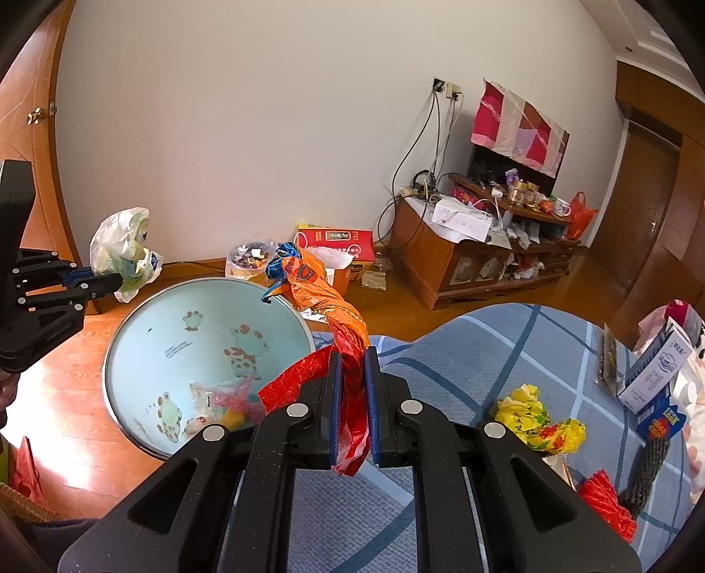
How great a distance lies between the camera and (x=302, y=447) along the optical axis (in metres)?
0.065

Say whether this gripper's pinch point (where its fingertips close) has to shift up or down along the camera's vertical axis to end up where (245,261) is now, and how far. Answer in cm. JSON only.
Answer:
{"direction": "up", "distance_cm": 15.6}

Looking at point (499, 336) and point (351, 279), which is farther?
point (351, 279)

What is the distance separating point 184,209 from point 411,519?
52.62 inches

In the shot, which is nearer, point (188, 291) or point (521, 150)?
point (188, 291)

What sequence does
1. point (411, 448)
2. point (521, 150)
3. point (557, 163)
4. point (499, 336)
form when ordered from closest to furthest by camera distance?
1. point (411, 448)
2. point (499, 336)
3. point (521, 150)
4. point (557, 163)

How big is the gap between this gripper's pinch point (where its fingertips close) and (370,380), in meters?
0.037

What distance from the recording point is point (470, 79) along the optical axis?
1.048 metres

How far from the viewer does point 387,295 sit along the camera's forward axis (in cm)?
131.7

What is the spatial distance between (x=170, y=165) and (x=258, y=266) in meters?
0.630

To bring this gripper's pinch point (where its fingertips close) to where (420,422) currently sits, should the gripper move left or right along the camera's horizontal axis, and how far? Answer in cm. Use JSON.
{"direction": "right", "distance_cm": 1.9}

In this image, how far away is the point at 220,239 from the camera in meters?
1.215

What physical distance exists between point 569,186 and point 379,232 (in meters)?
2.108

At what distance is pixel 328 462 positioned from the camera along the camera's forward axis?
64mm

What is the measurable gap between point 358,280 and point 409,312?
309 mm

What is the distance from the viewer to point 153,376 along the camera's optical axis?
10.56 inches

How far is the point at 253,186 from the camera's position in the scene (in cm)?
112.8

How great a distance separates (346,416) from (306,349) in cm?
15.4

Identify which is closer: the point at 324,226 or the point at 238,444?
the point at 238,444

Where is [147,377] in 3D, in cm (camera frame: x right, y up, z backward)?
(-24.8, -10.9, -25.5)

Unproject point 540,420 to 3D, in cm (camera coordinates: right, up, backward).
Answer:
(15.6, -10.7, -16.1)

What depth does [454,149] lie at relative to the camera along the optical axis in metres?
1.307

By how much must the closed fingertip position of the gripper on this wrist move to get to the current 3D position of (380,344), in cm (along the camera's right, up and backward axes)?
(6.0, -7.2, -40.0)

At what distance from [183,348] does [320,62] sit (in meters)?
1.190

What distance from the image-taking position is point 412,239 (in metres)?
1.325

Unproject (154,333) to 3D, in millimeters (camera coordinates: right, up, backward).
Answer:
(-239, -54, -269)

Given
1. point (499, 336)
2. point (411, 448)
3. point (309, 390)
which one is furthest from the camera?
point (499, 336)
